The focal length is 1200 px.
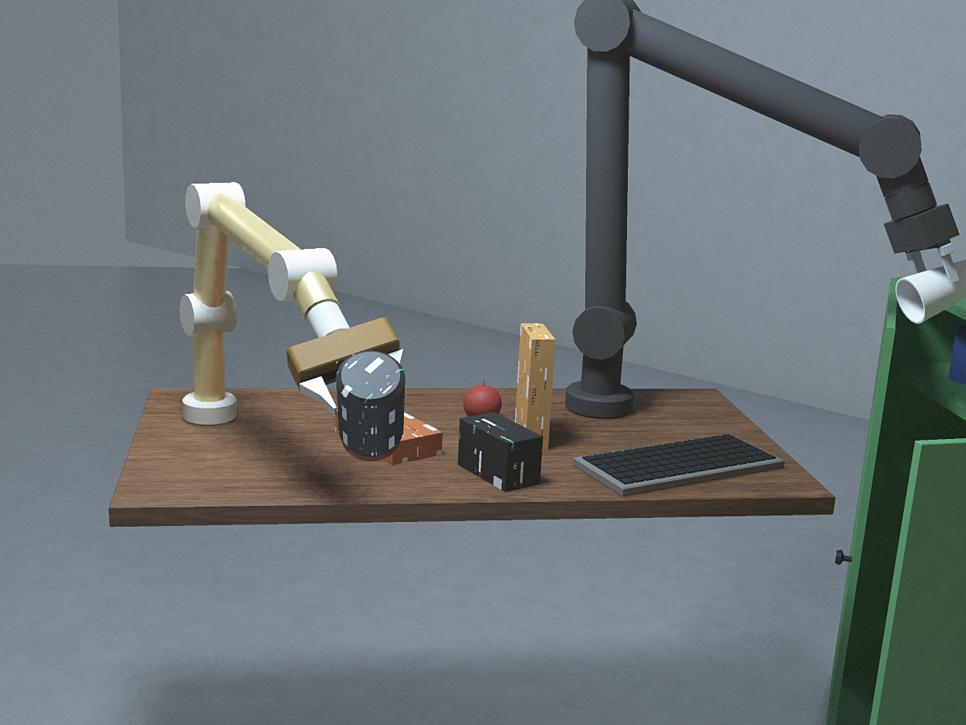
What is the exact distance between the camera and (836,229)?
430.9 cm

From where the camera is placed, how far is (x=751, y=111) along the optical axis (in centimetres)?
441.7

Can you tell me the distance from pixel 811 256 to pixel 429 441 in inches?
115.14

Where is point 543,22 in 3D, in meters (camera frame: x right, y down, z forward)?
(0.247, -1.377, 4.881)

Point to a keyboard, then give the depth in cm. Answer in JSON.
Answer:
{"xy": [676, 464], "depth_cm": 179.0}

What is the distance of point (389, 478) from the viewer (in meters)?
1.724

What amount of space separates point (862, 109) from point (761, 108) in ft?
0.491

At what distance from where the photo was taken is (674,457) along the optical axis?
182.1cm

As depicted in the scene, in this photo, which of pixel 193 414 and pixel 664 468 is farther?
pixel 193 414

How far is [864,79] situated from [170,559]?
9.187 ft

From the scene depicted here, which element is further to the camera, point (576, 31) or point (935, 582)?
point (576, 31)

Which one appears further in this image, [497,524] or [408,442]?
[497,524]

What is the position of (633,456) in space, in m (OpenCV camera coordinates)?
(0.228, 0.142, 1.816)

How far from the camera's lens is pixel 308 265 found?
155.5 centimetres

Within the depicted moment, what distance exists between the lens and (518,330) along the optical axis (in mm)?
5263

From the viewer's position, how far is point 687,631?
9.159 ft

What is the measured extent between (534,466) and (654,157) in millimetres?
3184

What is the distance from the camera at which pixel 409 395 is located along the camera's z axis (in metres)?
2.095

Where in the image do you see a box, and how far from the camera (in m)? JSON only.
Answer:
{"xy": [500, 451], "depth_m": 1.694}
